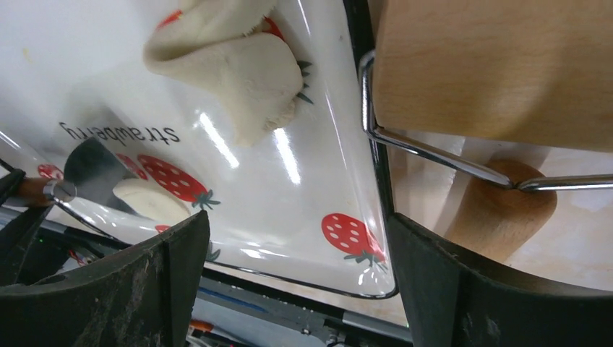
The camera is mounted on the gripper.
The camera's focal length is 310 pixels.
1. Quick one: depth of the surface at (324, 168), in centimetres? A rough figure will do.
about 16 centimetres
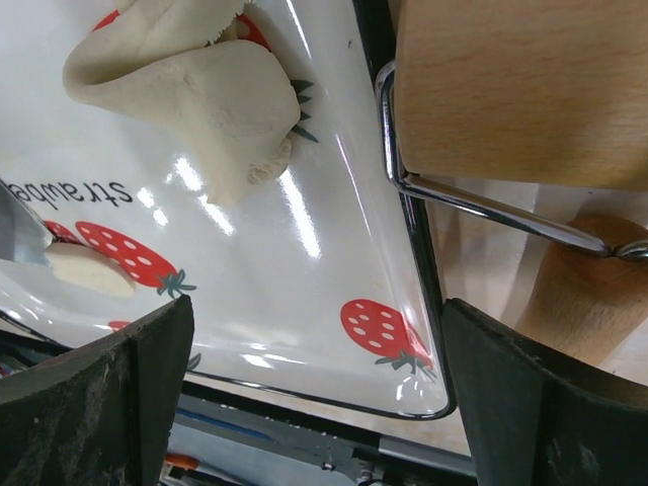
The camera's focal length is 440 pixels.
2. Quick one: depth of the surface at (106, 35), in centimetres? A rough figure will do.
about 10 centimetres
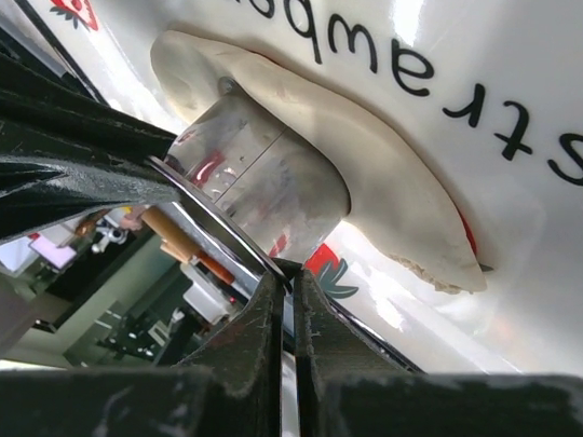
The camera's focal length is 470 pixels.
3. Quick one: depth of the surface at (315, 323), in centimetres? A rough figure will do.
about 10 centimetres
